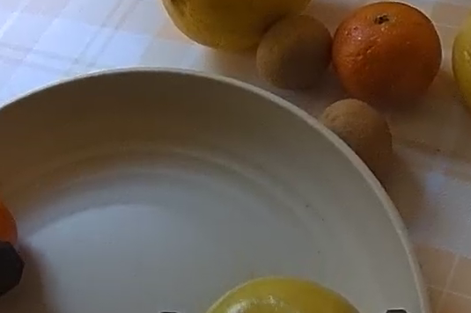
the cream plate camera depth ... 9in
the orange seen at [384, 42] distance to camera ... 8in
